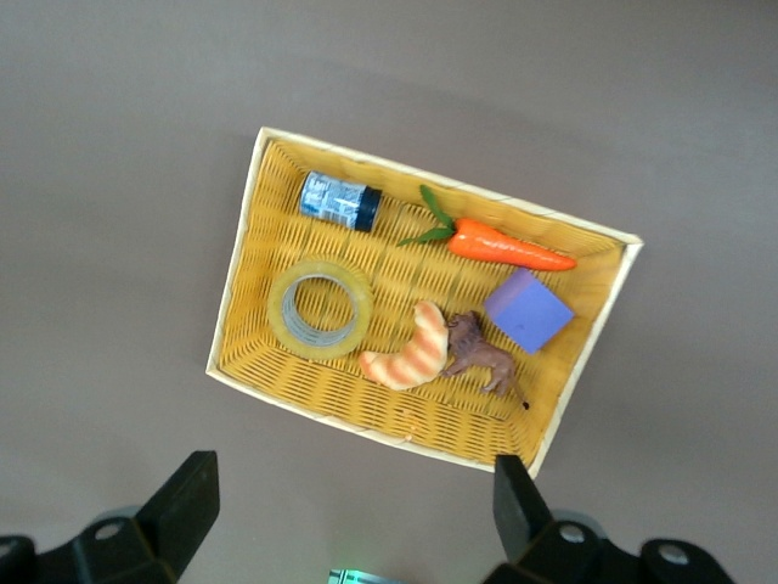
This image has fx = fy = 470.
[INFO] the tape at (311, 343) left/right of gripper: left
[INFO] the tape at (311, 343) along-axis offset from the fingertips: 13.9 in
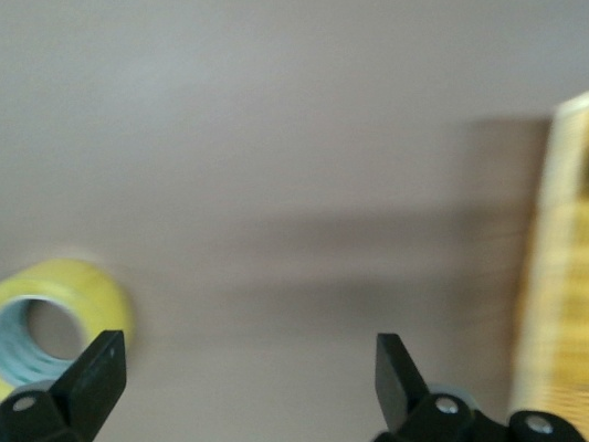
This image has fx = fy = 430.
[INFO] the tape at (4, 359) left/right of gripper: left
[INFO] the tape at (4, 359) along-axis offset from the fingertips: 6.4 in
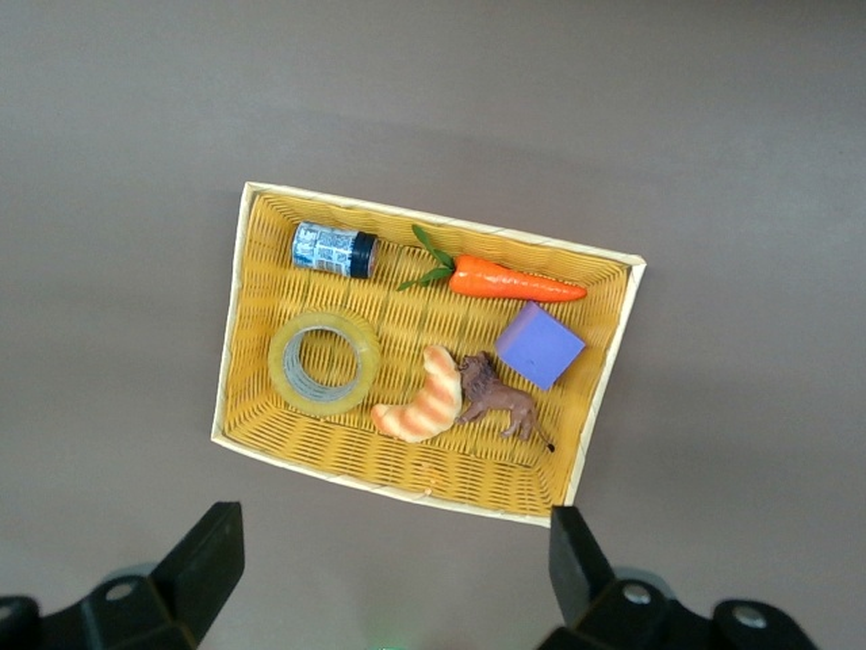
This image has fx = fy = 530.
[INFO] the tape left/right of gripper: left
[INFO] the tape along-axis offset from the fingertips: 15.1 in
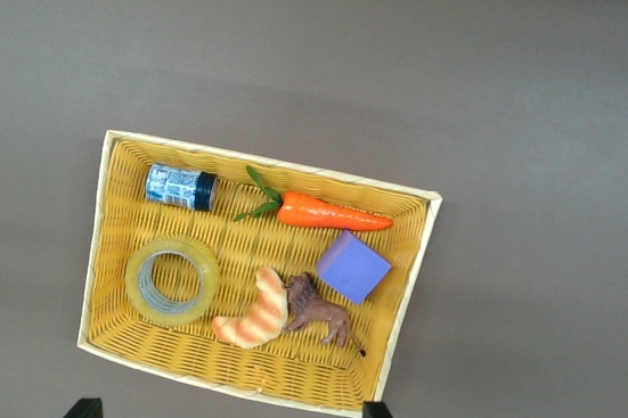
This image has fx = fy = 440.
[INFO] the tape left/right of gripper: left
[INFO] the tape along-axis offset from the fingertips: 15.2 in
